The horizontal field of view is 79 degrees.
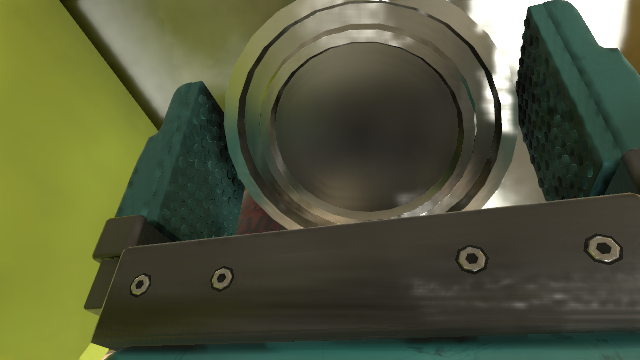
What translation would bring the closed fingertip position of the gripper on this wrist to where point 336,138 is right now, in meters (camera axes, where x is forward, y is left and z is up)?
(-0.006, 0.008, -0.015)

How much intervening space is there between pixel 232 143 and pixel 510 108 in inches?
3.22

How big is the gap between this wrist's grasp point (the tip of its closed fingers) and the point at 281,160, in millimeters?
34

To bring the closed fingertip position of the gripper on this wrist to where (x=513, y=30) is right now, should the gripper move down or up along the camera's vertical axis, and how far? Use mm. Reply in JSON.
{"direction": "up", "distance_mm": 39}

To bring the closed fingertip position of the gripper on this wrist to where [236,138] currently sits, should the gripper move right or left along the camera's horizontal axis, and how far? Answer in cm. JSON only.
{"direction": "left", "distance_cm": 4.0}

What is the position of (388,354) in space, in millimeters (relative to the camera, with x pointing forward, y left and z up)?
(56, -10, -25)

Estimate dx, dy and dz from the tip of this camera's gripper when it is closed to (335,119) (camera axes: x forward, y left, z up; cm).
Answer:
(-0.9, 0.9, -1.0)

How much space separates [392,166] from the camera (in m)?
0.124

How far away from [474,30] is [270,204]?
81mm

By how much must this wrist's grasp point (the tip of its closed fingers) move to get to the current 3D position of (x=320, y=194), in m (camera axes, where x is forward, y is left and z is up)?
(0.006, 0.013, -0.033)

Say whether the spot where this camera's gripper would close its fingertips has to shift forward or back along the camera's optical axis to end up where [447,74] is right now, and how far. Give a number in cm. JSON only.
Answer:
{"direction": "back", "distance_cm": 2.4}

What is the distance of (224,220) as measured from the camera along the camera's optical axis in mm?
126

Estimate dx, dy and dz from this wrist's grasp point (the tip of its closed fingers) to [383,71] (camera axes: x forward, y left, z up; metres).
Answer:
(-0.018, -0.005, 0.002)

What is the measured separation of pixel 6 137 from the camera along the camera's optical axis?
143 millimetres

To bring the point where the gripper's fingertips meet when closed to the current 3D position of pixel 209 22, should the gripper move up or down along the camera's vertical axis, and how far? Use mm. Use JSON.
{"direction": "up", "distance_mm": 51}

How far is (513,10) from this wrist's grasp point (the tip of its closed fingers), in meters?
0.097

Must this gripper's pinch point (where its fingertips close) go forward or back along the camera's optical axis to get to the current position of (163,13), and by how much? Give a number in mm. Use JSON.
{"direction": "forward", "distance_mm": 69}

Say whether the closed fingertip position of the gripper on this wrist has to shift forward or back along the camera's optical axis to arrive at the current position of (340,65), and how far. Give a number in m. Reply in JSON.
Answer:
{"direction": "back", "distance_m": 0.017}

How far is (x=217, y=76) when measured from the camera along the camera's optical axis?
20.9 cm

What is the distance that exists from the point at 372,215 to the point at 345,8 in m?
0.065
